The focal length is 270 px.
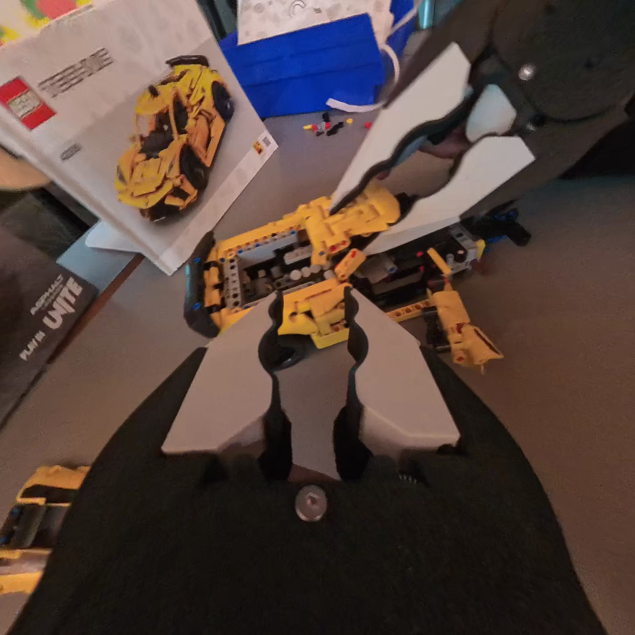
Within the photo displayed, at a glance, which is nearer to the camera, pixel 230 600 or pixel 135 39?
pixel 230 600

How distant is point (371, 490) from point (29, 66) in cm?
35.4

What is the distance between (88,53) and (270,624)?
0.383m

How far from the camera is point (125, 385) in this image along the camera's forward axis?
0.244m

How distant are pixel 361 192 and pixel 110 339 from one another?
0.943ft

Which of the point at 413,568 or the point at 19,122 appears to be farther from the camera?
the point at 19,122

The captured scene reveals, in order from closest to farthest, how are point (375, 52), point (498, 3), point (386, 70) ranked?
point (498, 3) → point (375, 52) → point (386, 70)

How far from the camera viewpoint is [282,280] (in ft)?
0.655

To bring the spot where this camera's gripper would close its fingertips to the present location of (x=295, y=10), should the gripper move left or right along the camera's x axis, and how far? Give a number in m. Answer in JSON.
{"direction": "left", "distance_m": 0.035}

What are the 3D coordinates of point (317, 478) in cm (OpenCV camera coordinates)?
(0.0, 10.0, 16.7)

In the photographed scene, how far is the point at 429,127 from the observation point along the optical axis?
148 mm

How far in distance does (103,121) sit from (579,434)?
0.428 metres

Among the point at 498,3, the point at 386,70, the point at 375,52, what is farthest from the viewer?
the point at 386,70

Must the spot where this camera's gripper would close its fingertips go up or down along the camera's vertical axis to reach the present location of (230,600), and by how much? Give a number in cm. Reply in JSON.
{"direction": "down", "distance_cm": 5.6}

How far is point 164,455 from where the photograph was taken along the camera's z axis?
0.061 m

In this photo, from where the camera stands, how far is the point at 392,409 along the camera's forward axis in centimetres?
7.2

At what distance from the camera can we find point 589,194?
0.226 meters

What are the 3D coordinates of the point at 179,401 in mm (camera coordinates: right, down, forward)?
(-38, 23, 74)

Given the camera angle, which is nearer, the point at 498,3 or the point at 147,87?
the point at 498,3

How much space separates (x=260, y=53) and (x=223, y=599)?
573 millimetres

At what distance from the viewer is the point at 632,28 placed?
10.8 centimetres

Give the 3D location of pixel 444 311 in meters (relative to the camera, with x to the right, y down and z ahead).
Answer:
(0.076, -0.003, 0.160)

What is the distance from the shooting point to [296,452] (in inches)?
7.02

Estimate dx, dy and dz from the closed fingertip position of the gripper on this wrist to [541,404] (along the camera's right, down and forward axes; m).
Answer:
(0.133, 0.066, 0.005)

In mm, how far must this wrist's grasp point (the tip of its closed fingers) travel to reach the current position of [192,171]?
273

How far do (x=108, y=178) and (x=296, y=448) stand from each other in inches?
11.53

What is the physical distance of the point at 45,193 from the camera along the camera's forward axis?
1400 mm
